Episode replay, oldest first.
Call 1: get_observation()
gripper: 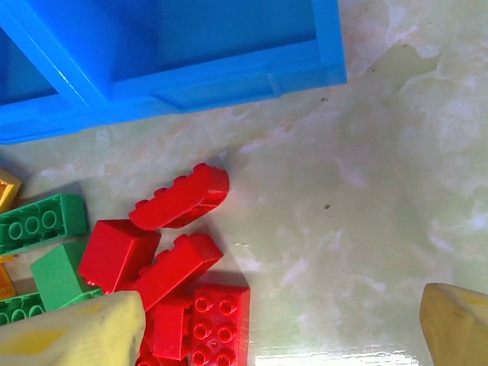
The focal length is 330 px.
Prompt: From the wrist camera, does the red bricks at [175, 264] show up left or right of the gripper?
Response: Left

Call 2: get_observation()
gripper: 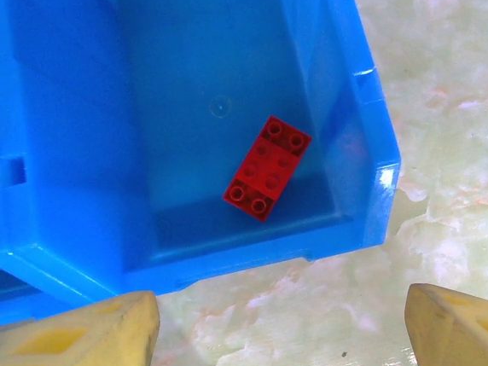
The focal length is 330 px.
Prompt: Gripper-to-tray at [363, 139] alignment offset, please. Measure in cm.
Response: Right: 3.2 cm, up: 3.0 cm

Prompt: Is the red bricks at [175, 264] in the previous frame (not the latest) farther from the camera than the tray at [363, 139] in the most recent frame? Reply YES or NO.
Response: YES

